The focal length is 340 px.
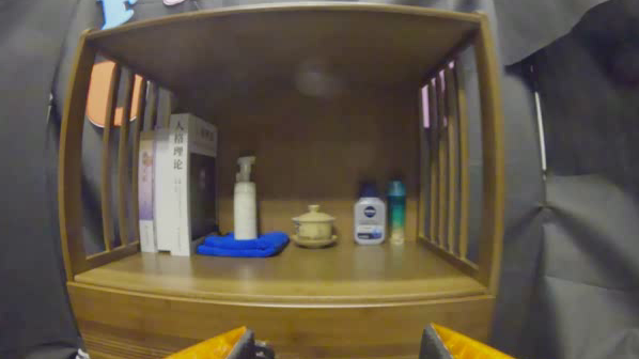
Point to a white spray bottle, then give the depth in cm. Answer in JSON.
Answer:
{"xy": [246, 199], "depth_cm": 67.3}

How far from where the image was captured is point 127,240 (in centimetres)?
53.0

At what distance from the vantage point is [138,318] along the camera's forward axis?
34.8 cm

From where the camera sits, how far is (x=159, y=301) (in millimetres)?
348

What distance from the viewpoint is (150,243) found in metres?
0.55

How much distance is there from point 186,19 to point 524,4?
975 millimetres

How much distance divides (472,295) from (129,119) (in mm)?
608

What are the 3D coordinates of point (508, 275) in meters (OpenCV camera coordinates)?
(0.555, 0.321, 0.871)

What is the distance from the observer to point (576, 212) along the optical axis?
0.74m

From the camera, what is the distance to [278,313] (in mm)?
343

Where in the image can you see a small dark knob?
[264, 354]

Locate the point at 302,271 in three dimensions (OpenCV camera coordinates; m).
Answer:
(-0.025, 0.148, 0.469)

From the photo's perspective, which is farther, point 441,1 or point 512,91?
point 441,1

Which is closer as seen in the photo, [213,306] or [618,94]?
[213,306]

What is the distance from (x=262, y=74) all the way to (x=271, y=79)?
0.03m

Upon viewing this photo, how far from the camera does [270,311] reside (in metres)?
0.34

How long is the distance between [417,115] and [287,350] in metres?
0.57

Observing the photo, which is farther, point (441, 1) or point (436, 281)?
point (441, 1)

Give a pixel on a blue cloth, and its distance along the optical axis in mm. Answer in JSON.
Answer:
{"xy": [245, 248], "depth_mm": 558}

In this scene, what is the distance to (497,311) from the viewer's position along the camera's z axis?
2.843ft

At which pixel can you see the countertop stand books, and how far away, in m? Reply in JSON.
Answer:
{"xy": [176, 183], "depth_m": 0.554}

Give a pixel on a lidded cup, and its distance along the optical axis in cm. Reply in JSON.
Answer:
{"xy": [315, 228], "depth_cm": 62.9}
